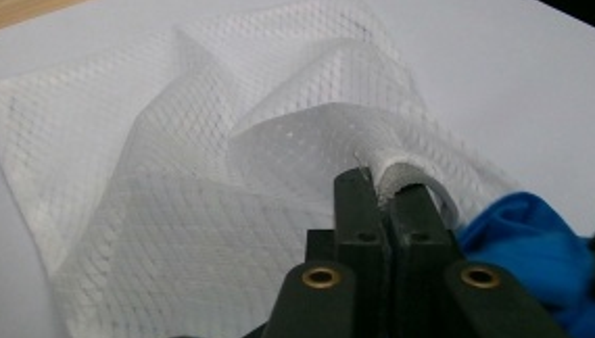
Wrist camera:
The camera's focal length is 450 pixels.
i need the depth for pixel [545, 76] 31.8 cm
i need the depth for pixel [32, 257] 22.5 cm
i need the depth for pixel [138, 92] 29.8 cm
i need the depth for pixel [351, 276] 7.3 cm
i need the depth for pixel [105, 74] 31.0 cm
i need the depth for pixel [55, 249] 22.5 cm
